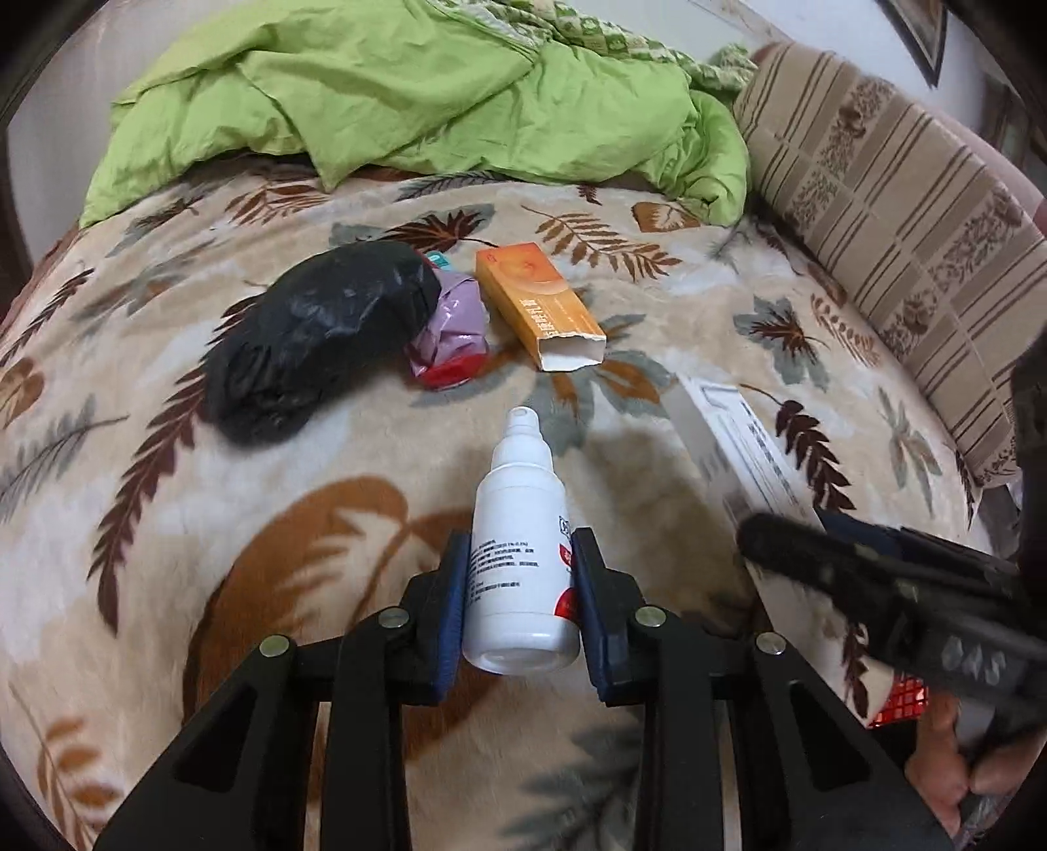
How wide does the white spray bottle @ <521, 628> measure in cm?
2.7

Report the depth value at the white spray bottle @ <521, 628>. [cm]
8.2

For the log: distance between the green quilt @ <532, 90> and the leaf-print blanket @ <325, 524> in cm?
58.7

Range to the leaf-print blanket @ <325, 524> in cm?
14.6

